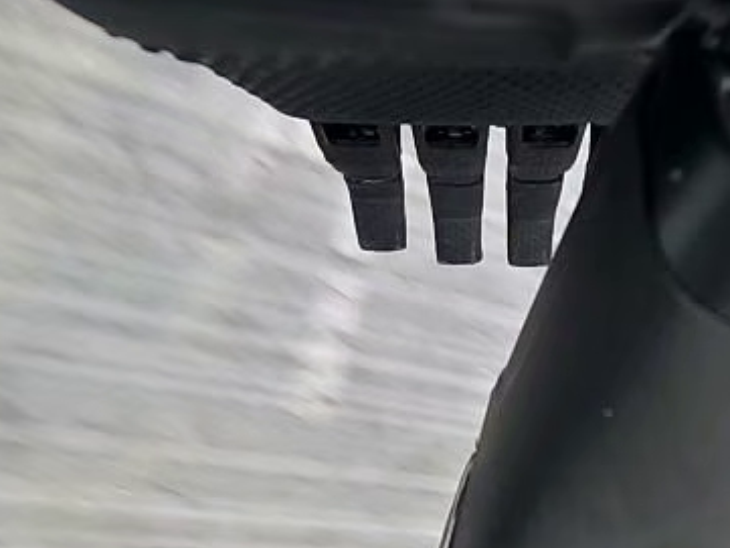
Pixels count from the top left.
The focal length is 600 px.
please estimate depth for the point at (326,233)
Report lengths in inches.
About 24.7 in from the camera.

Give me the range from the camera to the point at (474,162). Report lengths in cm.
13.9 cm, roughly.

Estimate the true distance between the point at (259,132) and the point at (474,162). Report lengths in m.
I get 0.508 m.

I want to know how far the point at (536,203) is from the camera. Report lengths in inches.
The point at (536,203) sits about 5.8 in away.

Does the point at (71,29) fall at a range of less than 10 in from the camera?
no

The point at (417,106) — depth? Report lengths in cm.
8.2 cm.

